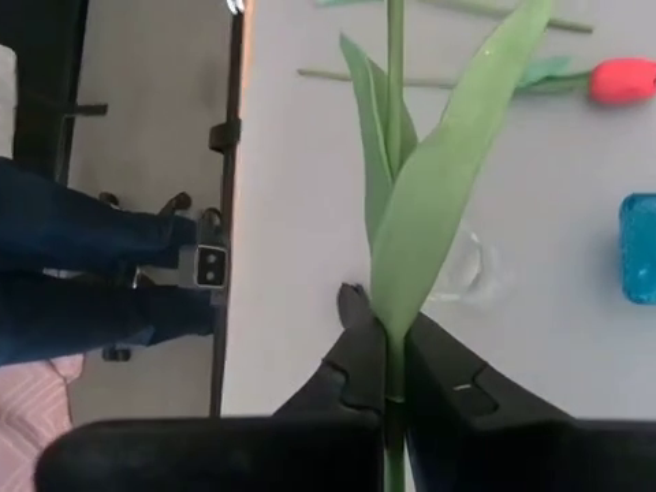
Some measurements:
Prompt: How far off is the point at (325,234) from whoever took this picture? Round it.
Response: 44 cm.

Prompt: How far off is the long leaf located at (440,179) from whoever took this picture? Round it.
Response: 9 cm.

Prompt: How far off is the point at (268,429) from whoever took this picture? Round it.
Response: 3 cm.

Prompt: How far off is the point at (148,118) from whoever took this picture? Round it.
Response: 189 cm.

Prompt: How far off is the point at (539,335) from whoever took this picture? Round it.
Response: 34 cm.

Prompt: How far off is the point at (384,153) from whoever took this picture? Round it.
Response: 10 cm.

